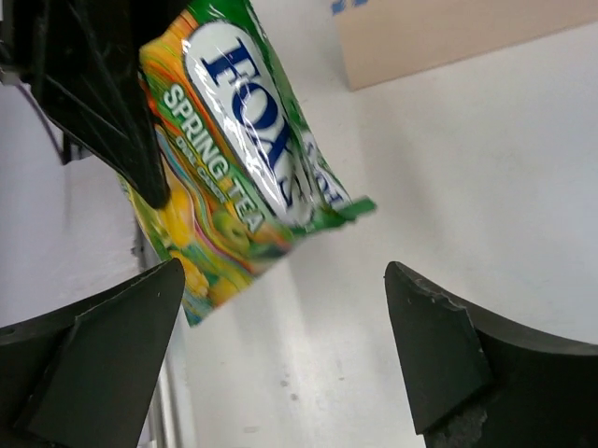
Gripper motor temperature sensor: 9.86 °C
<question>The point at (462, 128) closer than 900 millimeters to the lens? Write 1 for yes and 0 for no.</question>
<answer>1</answer>
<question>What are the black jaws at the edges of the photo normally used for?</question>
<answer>They are normally used for gripping and picking up objects.</answer>
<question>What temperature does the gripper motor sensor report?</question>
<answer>9.86 °C</answer>
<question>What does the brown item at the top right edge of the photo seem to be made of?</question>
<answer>It looks like it is made of cardboard.</answer>
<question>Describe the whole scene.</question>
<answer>A colorful green and yellow packet labeled FOX'S Spring Tea is at the upper left, with a black mechanical part in front of it. Two dark gripper fingers reach in from the lower left and right over a pale surface. Part of a brown, cardboard-like item is visible at the top right.</answer>
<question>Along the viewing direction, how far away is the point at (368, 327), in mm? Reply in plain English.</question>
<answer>Looks like 345 millimeters.</answer>
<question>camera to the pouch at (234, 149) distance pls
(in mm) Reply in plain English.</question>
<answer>Depth: 158 millimeters.</answer>
